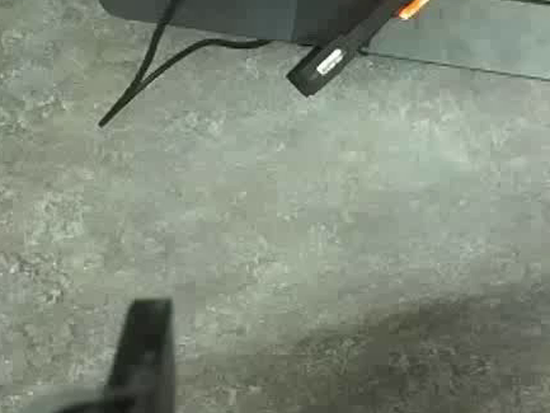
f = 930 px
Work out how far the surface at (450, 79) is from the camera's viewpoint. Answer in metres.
I'd estimate 1.358 m.
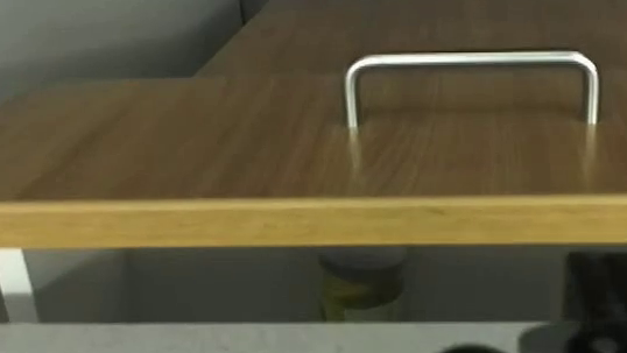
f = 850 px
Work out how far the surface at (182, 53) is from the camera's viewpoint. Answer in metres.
I'd estimate 0.937 m.
